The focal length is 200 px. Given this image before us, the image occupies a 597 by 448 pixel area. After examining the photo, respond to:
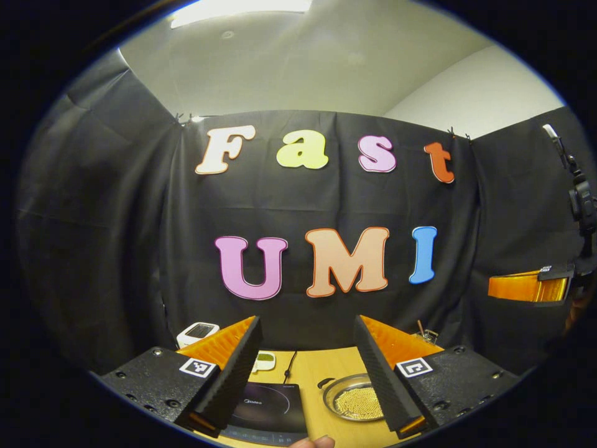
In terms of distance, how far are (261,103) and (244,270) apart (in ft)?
8.017

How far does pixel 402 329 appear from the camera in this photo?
0.712 metres

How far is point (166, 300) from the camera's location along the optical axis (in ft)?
2.316

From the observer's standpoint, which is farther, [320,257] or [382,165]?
[382,165]

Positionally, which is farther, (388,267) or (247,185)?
(247,185)

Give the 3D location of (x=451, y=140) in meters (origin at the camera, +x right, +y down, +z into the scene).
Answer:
(0.949, -0.610, 0.867)

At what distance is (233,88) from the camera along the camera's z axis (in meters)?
1.827

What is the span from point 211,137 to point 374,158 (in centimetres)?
86.6

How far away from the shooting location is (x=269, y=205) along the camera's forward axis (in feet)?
2.701

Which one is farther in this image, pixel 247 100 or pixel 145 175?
pixel 247 100

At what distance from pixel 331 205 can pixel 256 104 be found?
2.281 meters

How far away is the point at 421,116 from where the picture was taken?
1.507m

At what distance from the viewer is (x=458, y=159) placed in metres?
0.826

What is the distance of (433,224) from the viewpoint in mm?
779

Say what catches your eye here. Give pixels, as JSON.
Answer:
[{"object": "black induction cooktop", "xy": [268, 408]}, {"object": "pot", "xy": [354, 397]}]

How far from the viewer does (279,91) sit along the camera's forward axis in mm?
1956

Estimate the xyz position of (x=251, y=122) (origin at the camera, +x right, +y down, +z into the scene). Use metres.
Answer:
(-0.265, -0.634, 0.942)

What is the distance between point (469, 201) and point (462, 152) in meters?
0.373
